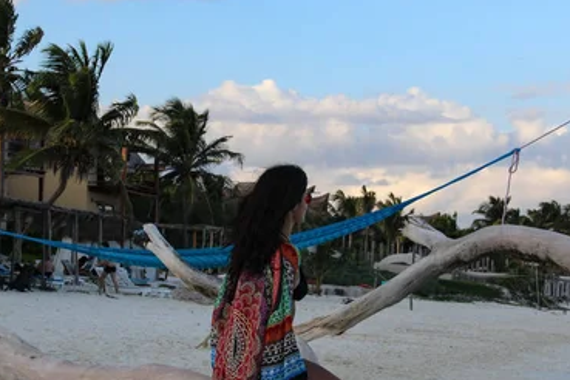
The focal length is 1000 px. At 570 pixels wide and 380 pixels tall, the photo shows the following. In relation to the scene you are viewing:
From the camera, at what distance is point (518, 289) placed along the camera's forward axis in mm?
46768

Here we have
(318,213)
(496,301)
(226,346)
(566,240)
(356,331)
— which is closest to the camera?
(226,346)

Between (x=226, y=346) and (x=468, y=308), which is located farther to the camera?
(x=468, y=308)

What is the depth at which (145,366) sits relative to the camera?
3.17 meters

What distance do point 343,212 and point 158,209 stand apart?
559 inches

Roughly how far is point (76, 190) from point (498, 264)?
31.6m

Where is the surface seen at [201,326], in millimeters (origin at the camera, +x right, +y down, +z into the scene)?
(-1158, 1900, 13918)

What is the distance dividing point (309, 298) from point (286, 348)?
946 inches

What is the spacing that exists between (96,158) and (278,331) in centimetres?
2216

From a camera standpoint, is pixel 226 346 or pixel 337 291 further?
pixel 337 291

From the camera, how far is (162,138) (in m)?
30.0

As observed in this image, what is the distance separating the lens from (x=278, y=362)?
266 cm

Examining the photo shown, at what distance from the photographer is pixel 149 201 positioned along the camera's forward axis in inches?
1316

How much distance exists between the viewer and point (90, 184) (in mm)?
32467

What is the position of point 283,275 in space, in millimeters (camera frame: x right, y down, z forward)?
(-4, 229, 2672)

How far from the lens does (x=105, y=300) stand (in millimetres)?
18270

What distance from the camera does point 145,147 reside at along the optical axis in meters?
27.3

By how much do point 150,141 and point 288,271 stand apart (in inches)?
1162

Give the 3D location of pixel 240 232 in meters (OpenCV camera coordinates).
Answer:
(-0.12, 0.12, 2.71)

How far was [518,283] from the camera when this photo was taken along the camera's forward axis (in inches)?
1866

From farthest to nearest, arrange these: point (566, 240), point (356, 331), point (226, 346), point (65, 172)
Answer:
point (65, 172), point (356, 331), point (566, 240), point (226, 346)

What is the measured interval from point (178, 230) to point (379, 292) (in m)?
27.3

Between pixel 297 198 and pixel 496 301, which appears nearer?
pixel 297 198
